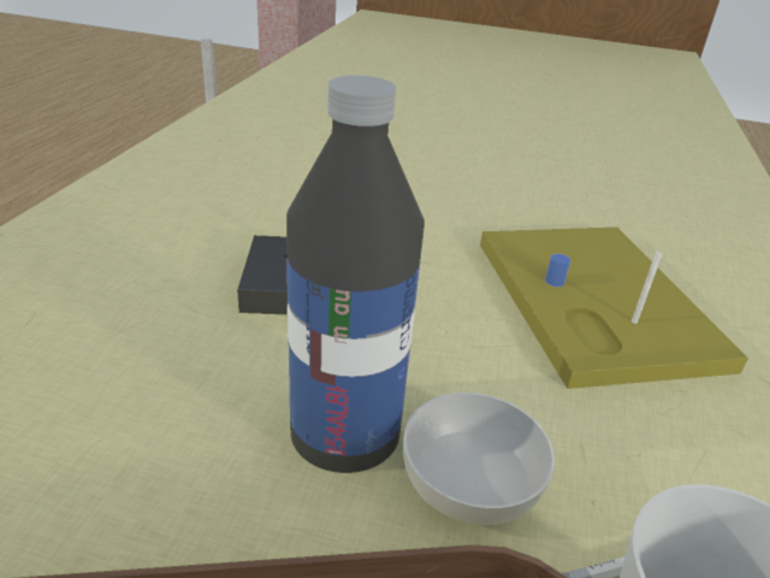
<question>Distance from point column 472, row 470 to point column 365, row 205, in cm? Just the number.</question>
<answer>17.7</answer>
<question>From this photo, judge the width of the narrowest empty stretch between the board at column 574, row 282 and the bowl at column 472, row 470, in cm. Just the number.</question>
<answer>7.4</answer>
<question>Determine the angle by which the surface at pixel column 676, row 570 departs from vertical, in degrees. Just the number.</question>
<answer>7</answer>
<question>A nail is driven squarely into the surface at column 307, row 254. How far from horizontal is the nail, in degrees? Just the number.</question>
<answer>0</answer>
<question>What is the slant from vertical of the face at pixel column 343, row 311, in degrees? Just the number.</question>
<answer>0</answer>
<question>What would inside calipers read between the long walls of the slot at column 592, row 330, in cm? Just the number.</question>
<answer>3.1</answer>
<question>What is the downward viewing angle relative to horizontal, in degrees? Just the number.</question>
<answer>34</answer>
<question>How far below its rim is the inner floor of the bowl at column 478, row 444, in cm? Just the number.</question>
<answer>2.4</answer>
